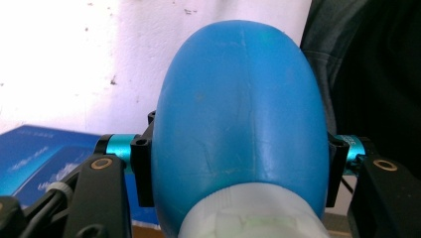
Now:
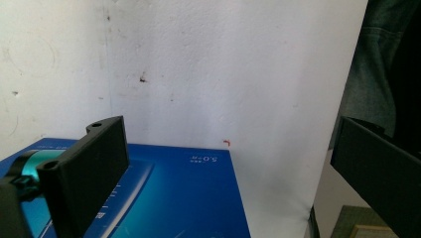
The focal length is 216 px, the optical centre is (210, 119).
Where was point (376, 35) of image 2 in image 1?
[325, 60]
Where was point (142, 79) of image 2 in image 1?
[113, 82]
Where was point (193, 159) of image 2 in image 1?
hidden
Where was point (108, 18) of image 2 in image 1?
[86, 29]
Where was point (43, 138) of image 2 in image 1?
[23, 125]
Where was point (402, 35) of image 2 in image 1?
[343, 62]
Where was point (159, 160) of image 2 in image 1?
hidden
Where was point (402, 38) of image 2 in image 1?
[342, 64]
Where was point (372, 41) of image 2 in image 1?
[321, 64]
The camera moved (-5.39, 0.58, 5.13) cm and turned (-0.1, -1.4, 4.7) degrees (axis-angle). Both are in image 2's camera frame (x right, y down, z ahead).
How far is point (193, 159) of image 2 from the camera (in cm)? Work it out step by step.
Same point in image 1: hidden, so can't triangulate
Estimated depth ~ 26.5 cm
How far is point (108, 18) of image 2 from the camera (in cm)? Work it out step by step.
Same point in image 1: (86, 29)
Lens distortion: small
Corrected for the turn = (86, 29) rotated by (0.1, 1.4, -4.7) degrees = (86, 40)
Parallax in x = 86 - 108 = -22 px
Pixels from centre = 86 - 210 = -124 px
Depth = (focal length * move right - pixels from centre * move ahead) / parallax = (216 * (-5.39) - (-124) * 5.13) / (-22) = (-1164.24 - (-636.12)) / (-22) = -528.12 / (-22) = 24.0 cm
